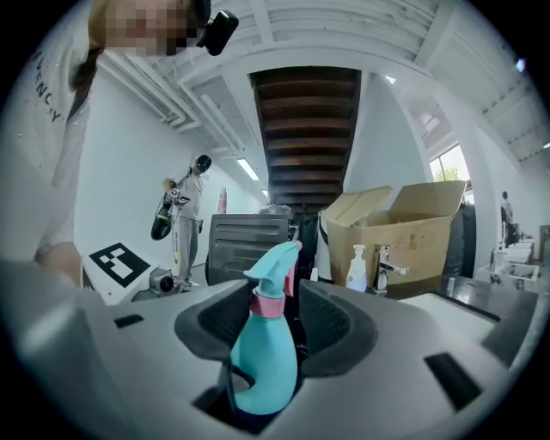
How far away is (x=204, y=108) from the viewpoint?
127.0 cm

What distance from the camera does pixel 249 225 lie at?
0.740 metres

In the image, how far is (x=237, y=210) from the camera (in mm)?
3666

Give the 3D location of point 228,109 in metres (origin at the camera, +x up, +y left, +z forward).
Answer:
(1.645, 0.697, 1.544)

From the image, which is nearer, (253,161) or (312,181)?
(312,181)

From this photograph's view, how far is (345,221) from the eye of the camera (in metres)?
0.537

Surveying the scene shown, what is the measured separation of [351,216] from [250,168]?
2.871 m

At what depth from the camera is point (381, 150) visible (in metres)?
1.023

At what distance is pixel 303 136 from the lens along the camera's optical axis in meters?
1.629

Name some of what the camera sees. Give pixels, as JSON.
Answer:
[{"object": "stiff collar", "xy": [266, 302]}, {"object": "spray bottle", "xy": [262, 361]}]

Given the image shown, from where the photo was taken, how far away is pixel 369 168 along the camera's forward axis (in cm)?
129.8

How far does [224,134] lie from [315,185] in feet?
5.830

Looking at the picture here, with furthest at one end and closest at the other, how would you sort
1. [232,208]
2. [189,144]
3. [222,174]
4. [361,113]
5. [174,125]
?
1. [232,208]
2. [222,174]
3. [189,144]
4. [174,125]
5. [361,113]

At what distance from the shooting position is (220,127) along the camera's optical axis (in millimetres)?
1671

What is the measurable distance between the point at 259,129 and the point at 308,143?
2.748 feet

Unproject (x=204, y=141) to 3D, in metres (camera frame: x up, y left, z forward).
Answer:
(1.534, 1.374, 2.158)

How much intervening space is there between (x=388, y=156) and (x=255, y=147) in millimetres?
2355

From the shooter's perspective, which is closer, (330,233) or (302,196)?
(330,233)
